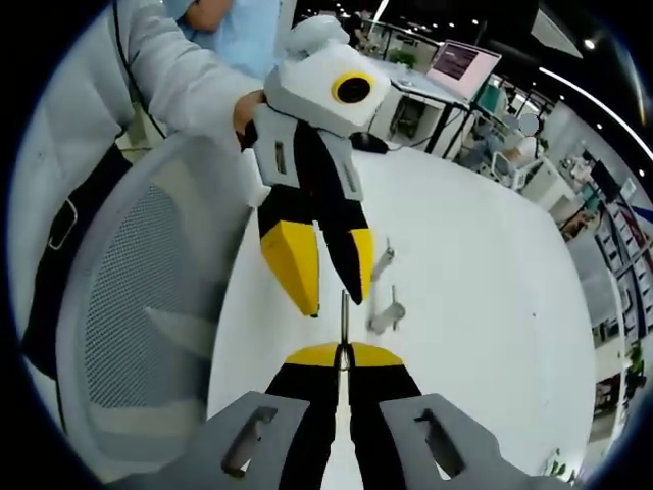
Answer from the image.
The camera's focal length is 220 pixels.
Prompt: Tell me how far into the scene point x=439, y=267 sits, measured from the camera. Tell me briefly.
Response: 32.8 centimeters.

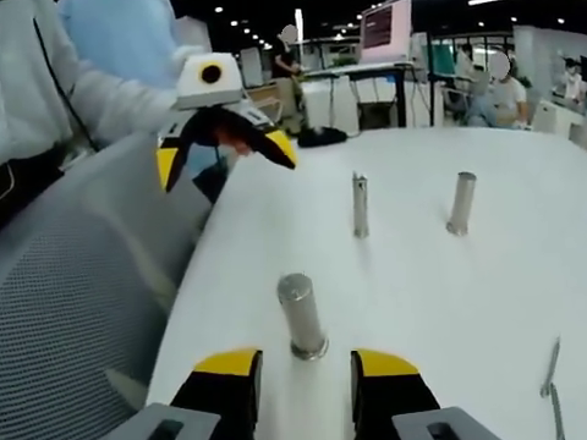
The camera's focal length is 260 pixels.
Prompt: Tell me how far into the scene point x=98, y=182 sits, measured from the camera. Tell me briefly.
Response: 23.0 centimeters.

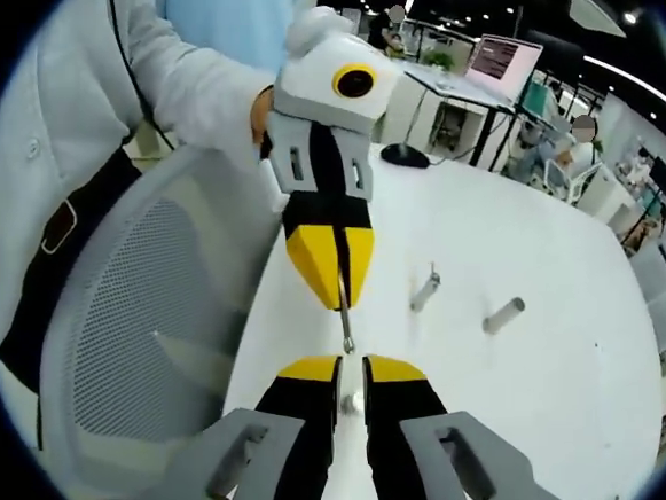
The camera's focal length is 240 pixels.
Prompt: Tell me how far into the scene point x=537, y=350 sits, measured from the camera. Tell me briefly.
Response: 22.9 centimeters.

